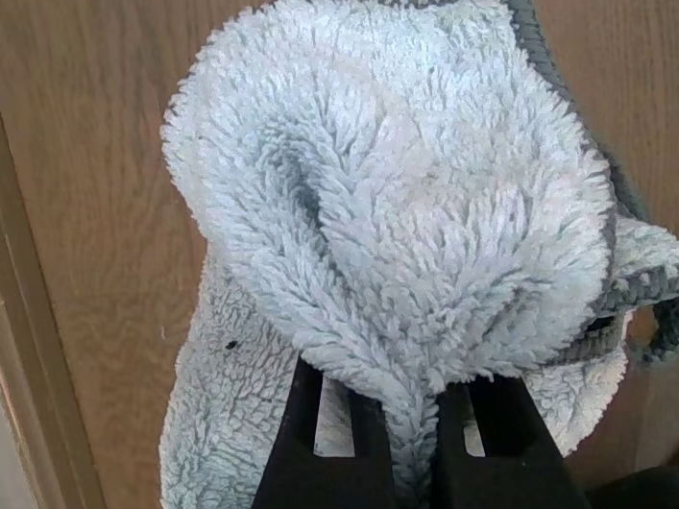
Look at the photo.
Which is closer to where the photo was taken from, the floor at [108, 182] or point [167, 374]? Reply in plain English.
=> In the depth comparison of the floor at [108, 182] and point [167, 374], the closer one is the floor at [108, 182].
depth from camera for point [630, 65]
Use metres. Reply in plain English.
=> The depth of point [630, 65] is 0.432 meters.
If I'm looking through this camera, how far away is point [621, 69], in metres? Reply in plain English.
=> Point [621, 69] is at a depth of 0.433 meters.
how far away is point [47, 203] from the camera in this shot
Use metres. Reply in plain English.
=> The depth of point [47, 203] is 0.455 meters.
Determine whether point [181, 26] or point [55, 327] is closer to the camera. Reply in plain English.
=> Comparing point [181, 26] with point [55, 327], the nearer to the camera is point [181, 26].
What's the spatial distance between point [47, 203] and the floor at [108, 182], in metres? Reply in plain English.
=> The distance from point [47, 203] to the floor at [108, 182] is 0.048 meters.
Check whether the distance from the camera to point [113, 202] is below 0.3 meters. Write 1 for yes and 0 for no.
=> 0
